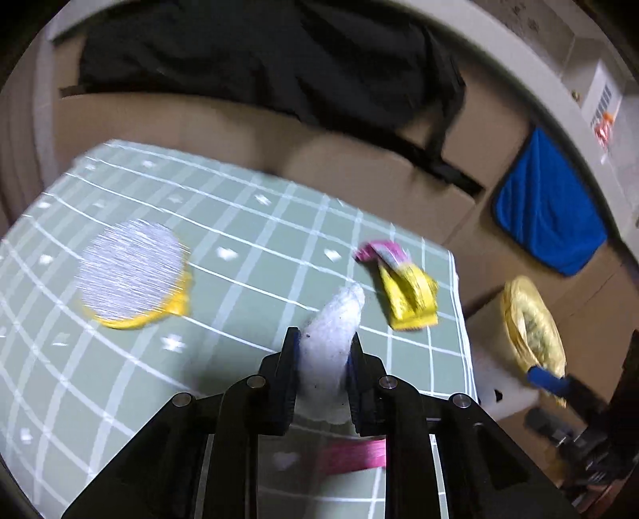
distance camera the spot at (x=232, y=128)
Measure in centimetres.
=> Its depth is about 27.8 cm.
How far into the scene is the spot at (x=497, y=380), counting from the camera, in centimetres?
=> I'd say 28.0 cm.
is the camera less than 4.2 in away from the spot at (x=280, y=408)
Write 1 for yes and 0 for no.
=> 1
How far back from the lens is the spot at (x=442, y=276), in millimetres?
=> Estimated at 299 mm.
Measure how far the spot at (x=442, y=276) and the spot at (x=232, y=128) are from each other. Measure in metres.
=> Best guess: 0.346 m.
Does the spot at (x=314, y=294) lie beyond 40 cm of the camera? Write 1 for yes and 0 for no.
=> 0
